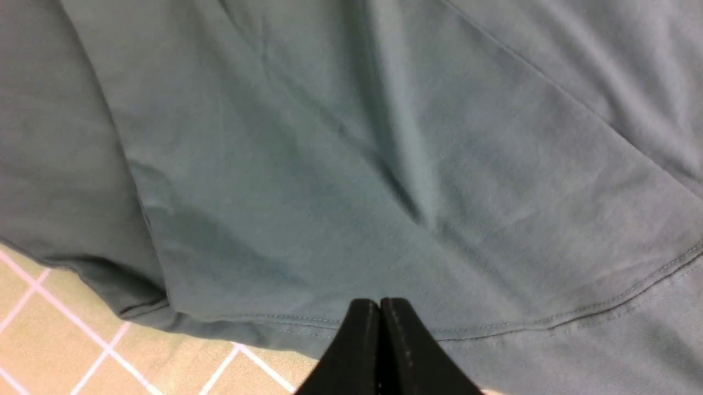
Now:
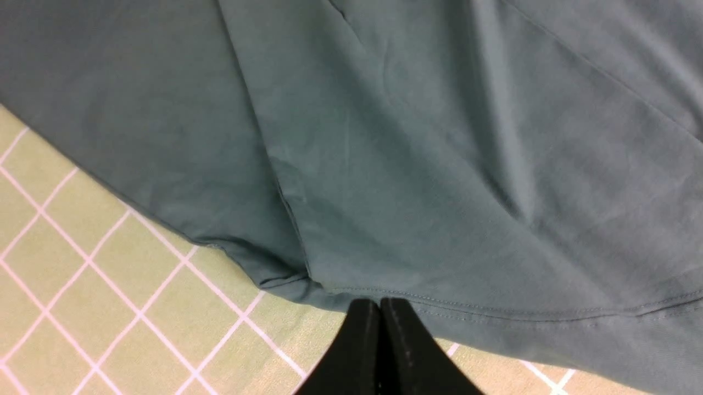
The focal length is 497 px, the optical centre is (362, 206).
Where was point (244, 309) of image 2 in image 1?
[108, 341]
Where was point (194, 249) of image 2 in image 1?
[46, 271]
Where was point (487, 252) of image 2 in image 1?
[384, 264]
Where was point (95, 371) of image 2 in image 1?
out of view
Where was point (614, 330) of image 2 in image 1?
[523, 345]
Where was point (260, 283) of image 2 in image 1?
[121, 312]
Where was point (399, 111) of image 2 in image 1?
[283, 100]
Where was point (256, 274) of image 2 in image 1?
[116, 302]
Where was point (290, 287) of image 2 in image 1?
[158, 315]
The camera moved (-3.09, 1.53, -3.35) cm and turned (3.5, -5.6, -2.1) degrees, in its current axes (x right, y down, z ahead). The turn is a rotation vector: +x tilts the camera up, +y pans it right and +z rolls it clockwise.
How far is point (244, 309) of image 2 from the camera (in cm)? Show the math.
Match in image 1: (108, 341)
Lens distortion: small
With the camera's turn undone = (108, 341) rotated by (-3.5, 5.6, 2.1) degrees = (158, 359)
Shift in x = 158 - 244 = -86 px
Pixels from centre = 158 - 362 = -204 px
Depth = (focal length · move right - pixels from centre · move ahead) / shift = (497 · (-3.09) - (-204) · (-3.35)) / (-86) = (-1535.73 - 683.4) / (-86) = -2219.13 / (-86) = 25.8 cm
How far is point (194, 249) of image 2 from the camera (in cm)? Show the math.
Match in image 1: (46, 271)
Lens distortion: small
With the camera's turn undone = (46, 271) rotated by (-3.5, 5.6, 2.1) degrees = (105, 287)
Shift in x = 105 - 194 = -89 px
Pixels from centre = 105 - 362 = -257 px
Depth = (focal length · move right - pixels from centre · move ahead) / shift = (497 · (-3.09) - (-257) · (-3.35)) / (-89) = (-1535.73 - 860.95) / (-89) = -2396.68 / (-89) = 26.9 cm
